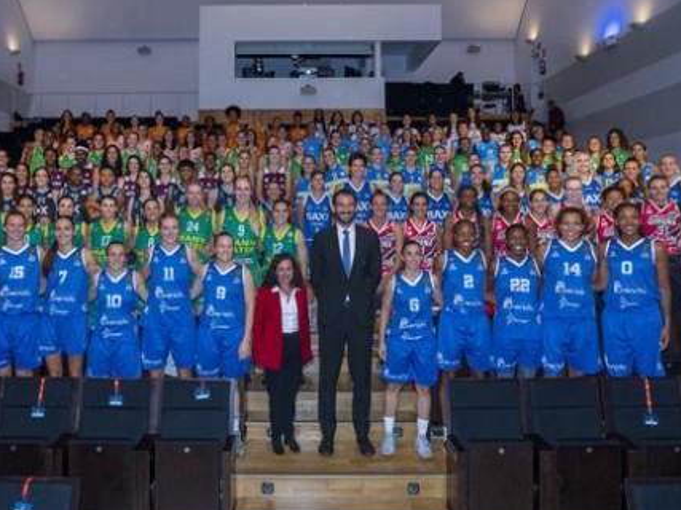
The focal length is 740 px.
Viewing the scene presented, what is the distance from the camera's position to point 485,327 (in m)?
5.67

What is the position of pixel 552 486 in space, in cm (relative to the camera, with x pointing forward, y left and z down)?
(474, -131, 144)

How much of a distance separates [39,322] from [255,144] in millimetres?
5350

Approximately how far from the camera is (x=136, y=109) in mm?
18427

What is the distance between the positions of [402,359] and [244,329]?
1190 millimetres

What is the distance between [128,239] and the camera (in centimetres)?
654

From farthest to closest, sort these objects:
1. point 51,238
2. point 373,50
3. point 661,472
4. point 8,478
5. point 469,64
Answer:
point 469,64 → point 373,50 → point 51,238 → point 661,472 → point 8,478

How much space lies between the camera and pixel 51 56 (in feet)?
60.2

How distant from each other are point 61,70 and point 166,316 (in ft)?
49.2

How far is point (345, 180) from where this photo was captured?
8.45 meters

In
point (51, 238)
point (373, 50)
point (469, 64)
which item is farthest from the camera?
point (469, 64)

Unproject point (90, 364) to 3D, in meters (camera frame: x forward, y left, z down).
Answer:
(5.58, 1.91, 0.84)

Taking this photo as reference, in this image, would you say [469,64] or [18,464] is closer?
[18,464]

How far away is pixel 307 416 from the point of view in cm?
606

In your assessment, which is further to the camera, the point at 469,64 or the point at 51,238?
the point at 469,64

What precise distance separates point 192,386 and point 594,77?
13131mm

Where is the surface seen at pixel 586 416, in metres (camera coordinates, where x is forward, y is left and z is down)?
(5.20, -1.66, 1.10)

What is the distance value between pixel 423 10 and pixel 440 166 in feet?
24.9

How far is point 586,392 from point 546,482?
2.70ft

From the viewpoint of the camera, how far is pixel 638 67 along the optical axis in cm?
1389

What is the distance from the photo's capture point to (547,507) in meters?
4.74

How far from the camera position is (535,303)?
573cm

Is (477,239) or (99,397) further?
(477,239)
